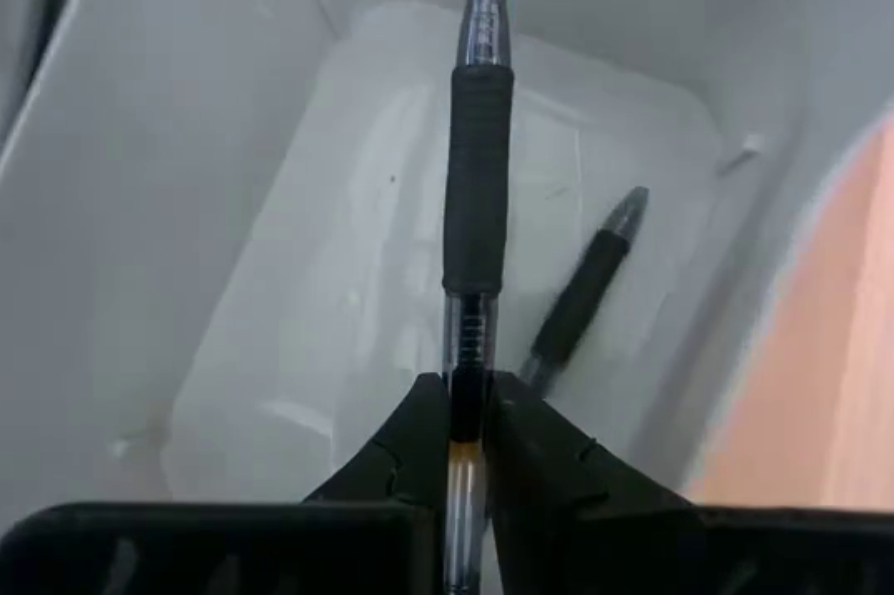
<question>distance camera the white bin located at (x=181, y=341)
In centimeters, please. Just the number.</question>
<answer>16.6</answer>
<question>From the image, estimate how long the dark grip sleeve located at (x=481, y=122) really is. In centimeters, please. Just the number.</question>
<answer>3.8</answer>
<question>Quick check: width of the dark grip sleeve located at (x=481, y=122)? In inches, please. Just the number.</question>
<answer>0.4</answer>
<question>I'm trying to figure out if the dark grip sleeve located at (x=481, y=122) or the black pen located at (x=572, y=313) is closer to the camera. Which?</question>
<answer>dark grip sleeve</answer>
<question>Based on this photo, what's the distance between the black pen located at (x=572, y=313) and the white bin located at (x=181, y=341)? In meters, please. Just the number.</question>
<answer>0.118</answer>
